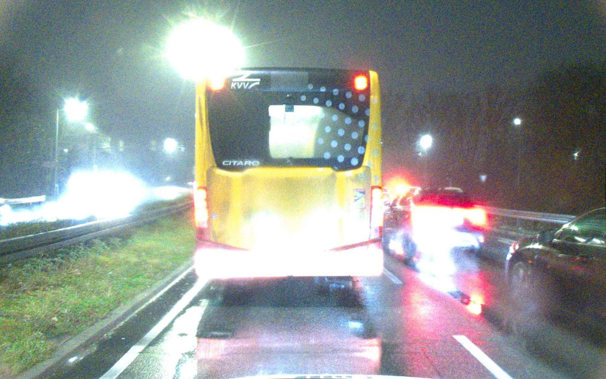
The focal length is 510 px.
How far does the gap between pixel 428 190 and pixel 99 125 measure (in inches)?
2429

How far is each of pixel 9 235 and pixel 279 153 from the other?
12.4ft

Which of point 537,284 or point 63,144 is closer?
point 537,284

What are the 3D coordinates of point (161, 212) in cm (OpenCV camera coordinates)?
(-460, 79, 1602)

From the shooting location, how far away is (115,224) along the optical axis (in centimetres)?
1138

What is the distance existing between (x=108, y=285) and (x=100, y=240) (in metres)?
2.88

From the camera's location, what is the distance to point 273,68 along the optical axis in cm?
660

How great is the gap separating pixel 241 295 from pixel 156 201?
13463 mm

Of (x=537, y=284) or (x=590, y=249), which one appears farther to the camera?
(x=537, y=284)

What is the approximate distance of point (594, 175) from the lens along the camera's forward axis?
21992 millimetres

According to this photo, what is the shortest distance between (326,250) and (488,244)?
19.4 ft

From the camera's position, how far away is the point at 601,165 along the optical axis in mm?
22713

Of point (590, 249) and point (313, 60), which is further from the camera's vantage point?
point (313, 60)

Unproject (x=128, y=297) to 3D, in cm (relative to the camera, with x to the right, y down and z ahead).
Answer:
(-236, 140, 672)

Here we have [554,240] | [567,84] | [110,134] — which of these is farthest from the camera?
[110,134]

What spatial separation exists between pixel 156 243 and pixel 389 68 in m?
7.45

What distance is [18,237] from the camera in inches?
273

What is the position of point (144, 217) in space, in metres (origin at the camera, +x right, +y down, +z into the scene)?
(-4.34, 0.79, 13.55)

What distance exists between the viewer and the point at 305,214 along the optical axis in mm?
6514

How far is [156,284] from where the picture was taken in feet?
25.2

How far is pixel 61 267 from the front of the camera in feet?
24.8

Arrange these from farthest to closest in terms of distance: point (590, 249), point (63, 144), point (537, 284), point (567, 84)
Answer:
point (63, 144) > point (567, 84) > point (537, 284) > point (590, 249)

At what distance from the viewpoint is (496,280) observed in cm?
896
